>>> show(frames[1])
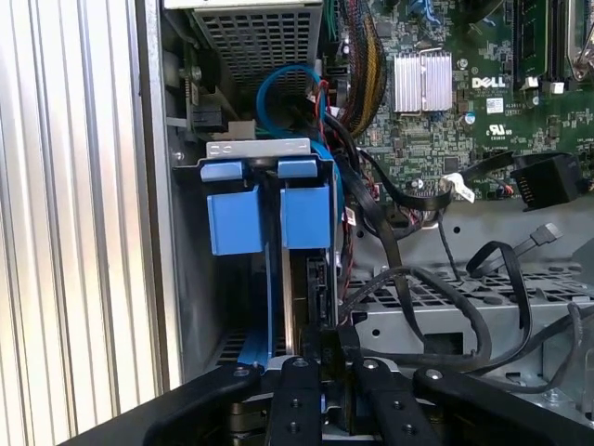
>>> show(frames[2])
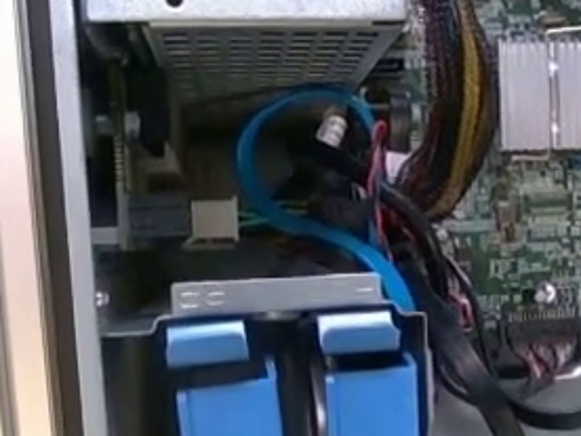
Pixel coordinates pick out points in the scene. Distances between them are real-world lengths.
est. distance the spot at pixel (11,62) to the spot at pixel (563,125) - 0.218 metres
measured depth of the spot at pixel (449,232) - 0.316 metres
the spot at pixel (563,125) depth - 0.314 metres
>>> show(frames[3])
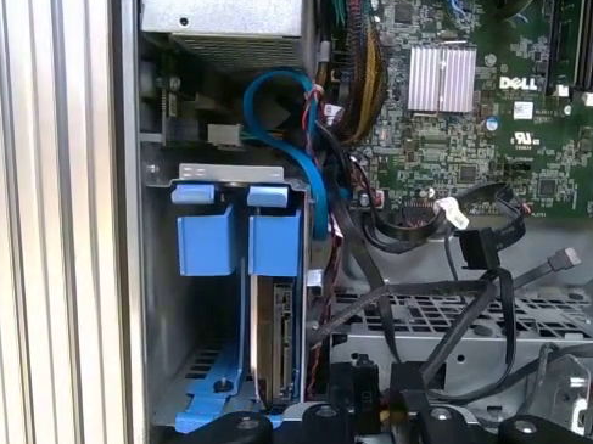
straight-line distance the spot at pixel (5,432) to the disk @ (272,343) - 0.311 metres
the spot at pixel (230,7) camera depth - 0.187 metres
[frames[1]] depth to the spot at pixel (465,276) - 0.289 metres
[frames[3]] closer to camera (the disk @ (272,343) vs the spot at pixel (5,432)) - the disk @ (272,343)
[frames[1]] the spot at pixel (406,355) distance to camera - 0.218 metres
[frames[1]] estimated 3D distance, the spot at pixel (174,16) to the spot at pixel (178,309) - 0.120 metres
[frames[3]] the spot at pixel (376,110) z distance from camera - 0.262 metres
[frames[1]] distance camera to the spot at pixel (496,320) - 0.218 metres
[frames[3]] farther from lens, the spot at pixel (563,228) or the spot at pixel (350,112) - the spot at pixel (563,228)
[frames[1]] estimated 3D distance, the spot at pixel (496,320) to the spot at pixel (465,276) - 0.074 metres
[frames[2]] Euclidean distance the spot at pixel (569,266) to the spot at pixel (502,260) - 0.028 metres
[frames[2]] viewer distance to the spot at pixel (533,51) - 0.313 metres
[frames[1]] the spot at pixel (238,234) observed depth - 0.157 metres
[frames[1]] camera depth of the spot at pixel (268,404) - 0.104 metres
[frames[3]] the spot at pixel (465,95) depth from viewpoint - 0.315 metres
